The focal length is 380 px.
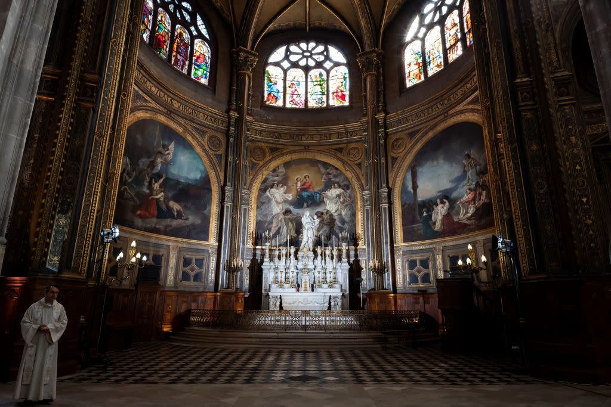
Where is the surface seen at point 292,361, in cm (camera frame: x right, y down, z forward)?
(-35, 416, 998)

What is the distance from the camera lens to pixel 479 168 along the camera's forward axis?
1588cm

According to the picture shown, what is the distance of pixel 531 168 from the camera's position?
8789 mm

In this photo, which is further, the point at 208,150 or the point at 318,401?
the point at 208,150

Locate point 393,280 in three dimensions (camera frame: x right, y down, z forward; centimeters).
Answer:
(443, 387, 1908)

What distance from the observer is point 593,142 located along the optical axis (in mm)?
10953

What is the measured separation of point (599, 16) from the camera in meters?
5.47

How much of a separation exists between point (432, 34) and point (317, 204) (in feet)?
36.6

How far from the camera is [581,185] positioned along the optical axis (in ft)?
26.6

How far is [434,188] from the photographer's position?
60.1 ft

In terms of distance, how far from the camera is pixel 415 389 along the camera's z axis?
6750mm

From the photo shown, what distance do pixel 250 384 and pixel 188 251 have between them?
12.3 metres

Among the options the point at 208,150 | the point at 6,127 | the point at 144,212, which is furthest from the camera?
the point at 208,150

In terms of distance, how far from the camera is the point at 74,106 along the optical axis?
881cm

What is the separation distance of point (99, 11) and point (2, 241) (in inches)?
317

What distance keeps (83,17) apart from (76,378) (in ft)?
27.0

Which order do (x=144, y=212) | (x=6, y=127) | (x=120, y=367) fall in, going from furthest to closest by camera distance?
(x=144, y=212)
(x=120, y=367)
(x=6, y=127)

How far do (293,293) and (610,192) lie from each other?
13.0m

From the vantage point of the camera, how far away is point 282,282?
19.2m

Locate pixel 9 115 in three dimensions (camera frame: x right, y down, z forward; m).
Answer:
(-4.04, -1.20, 5.17)

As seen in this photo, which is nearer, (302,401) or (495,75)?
(302,401)

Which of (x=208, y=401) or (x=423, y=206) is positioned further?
(x=423, y=206)

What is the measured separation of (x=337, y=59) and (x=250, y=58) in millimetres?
5641
